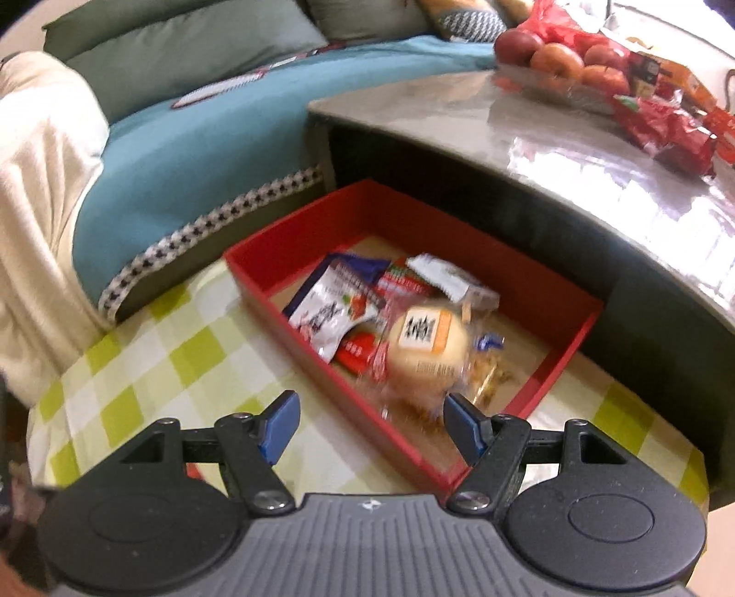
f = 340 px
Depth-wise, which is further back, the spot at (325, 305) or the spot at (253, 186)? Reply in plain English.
Between the spot at (253, 186) and the spot at (325, 305), the one that lies farther from the camera is the spot at (253, 186).
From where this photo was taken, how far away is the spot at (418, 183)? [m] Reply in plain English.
From the lens, the spot at (418, 183) is about 0.320m away.
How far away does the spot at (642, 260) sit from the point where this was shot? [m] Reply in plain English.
In camera coordinates, the spot at (642, 260) has a depth of 0.162m.
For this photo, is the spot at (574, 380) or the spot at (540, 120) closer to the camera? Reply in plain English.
Of the spot at (574, 380) and the spot at (540, 120), nearest the camera position is the spot at (574, 380).
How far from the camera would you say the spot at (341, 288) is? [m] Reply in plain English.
The depth of the spot at (341, 288) is 0.298m.
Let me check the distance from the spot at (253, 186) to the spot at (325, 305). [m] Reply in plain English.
The spot at (325, 305) lies at a distance from the spot at (253, 186) of about 0.192m.
